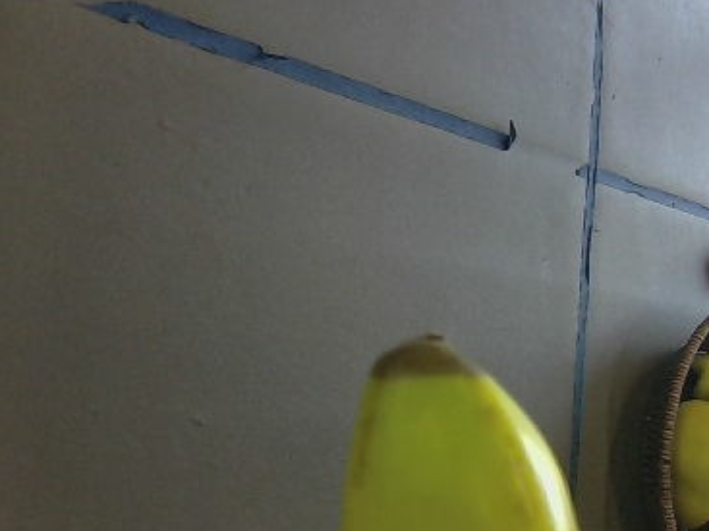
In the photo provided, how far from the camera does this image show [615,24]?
2.023ft

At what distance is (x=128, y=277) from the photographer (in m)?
0.37

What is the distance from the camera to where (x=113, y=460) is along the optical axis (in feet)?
1.20

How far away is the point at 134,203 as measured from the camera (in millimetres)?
375

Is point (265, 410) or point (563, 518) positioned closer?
point (563, 518)

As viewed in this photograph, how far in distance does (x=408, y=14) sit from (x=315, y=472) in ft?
0.79

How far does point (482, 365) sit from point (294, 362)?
0.14 metres

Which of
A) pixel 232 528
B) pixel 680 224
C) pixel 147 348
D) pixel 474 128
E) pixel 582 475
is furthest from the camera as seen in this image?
pixel 680 224

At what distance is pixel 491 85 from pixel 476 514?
42.7 cm

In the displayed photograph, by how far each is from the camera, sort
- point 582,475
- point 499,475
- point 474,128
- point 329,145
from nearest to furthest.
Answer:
point 499,475 < point 329,145 < point 474,128 < point 582,475

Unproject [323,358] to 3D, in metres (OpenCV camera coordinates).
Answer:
(-0.015, 0.045, 0.438)

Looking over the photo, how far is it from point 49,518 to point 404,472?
0.827 feet

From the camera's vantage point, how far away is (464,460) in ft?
0.44

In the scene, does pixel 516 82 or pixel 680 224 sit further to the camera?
pixel 680 224

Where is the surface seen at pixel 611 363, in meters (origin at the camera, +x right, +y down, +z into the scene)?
(0.178, 0.068, 0.609)

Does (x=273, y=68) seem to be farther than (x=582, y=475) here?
No

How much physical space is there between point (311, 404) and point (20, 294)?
0.479ft

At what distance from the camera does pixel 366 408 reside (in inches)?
6.06

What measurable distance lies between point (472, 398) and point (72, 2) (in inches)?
11.03

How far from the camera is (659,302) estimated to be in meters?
0.65

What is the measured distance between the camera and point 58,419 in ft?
1.15

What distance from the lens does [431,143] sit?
493 mm

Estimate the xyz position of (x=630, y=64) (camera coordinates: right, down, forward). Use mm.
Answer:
(195, -142, 630)
